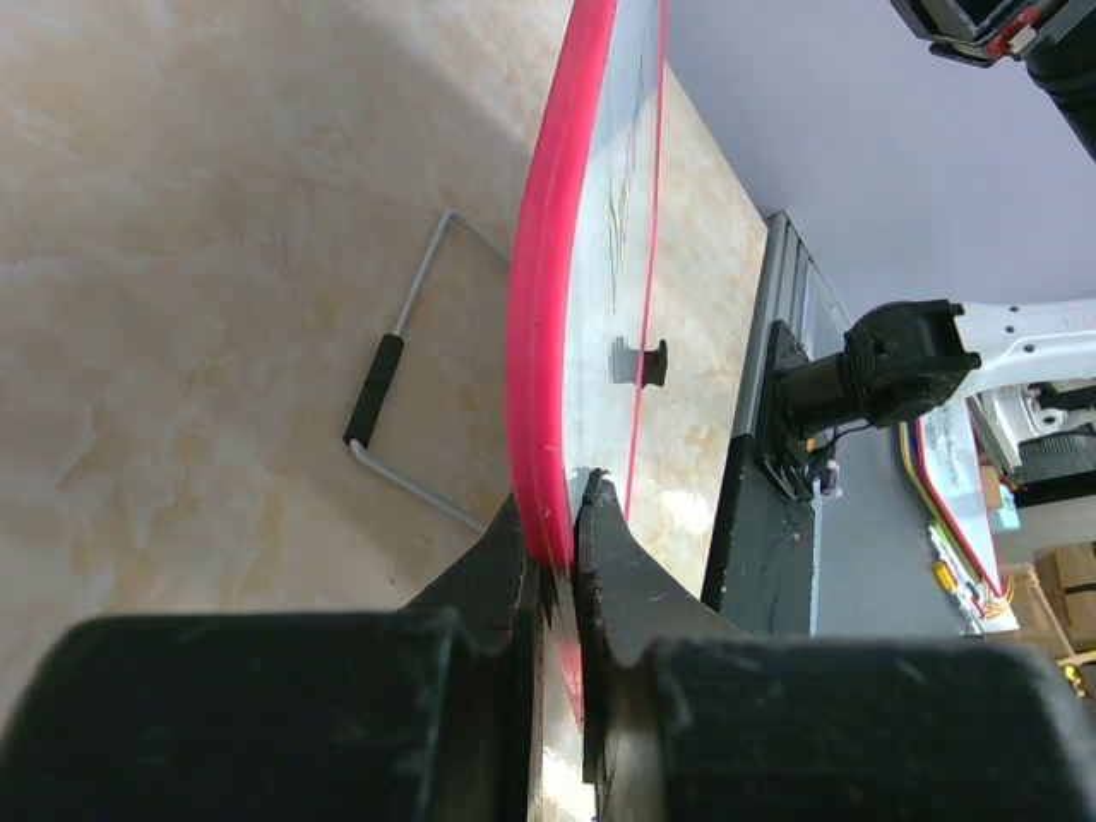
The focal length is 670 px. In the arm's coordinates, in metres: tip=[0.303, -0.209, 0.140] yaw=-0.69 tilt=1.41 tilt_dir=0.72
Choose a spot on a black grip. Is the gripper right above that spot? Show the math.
Black grip: at (386, 360)
Going straight down, the gripper lands at: (303, 586)
Gap right in the image ≈ 0.015 m
Gap up in the image ≈ 0.095 m
Image right, in the arm's axes = (cos(yaw), sin(yaw)) = (cos(-0.69), sin(-0.69)) = (0.771, -0.637)
Image up, in the arm's axes = (-sin(yaw), cos(yaw)) = (0.637, 0.771)
Move = gap right * image right + gap up * image up = 0.015 * (0.771, -0.637) + 0.095 * (0.637, 0.771) = (0.072, 0.064) m
New position = tip + move = (0.303, -0.209) + (0.072, 0.064) = (0.375, -0.145) m
Length of the move = sqrt(0.072^2 + 0.064^2) = 0.096 m
Lined up (within 0.02 m)? 0.096 >= 0.02, so no
